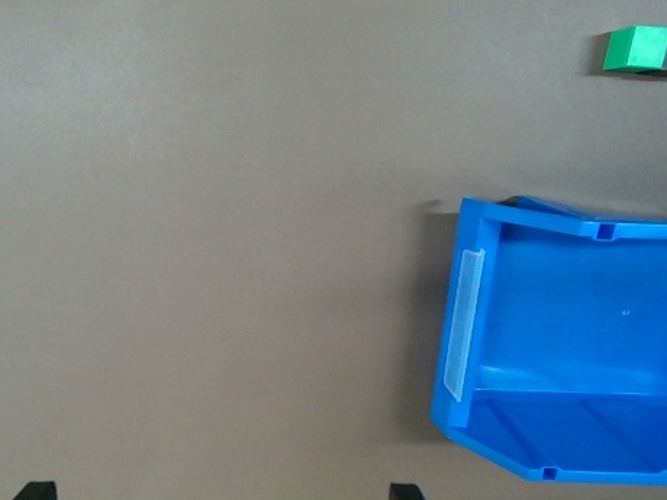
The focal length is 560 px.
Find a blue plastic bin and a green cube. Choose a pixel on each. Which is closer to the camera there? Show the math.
Blue plastic bin: at (579, 374), depth ≈ 63.7 cm
Green cube: at (637, 48), depth ≈ 49.5 cm
Depths: 49.5 < 63.7
Answer: green cube
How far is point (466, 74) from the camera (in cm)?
54.0
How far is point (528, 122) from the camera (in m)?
0.553
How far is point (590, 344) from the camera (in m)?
0.625
